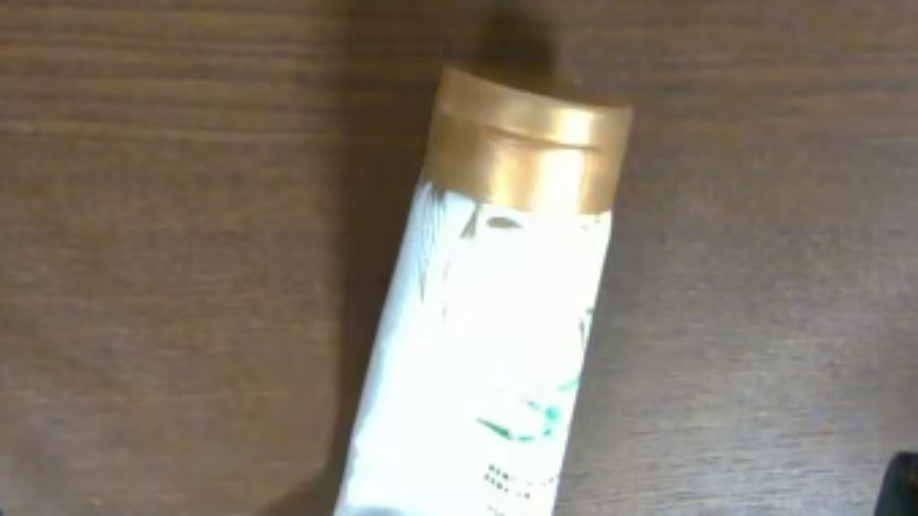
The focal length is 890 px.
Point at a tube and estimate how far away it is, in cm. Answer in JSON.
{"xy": [446, 503], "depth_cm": 23.3}
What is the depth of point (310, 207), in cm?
24.4
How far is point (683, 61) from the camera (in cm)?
24.2
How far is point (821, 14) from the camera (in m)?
0.242
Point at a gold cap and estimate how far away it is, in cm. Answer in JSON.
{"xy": [525, 150], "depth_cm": 19.6}
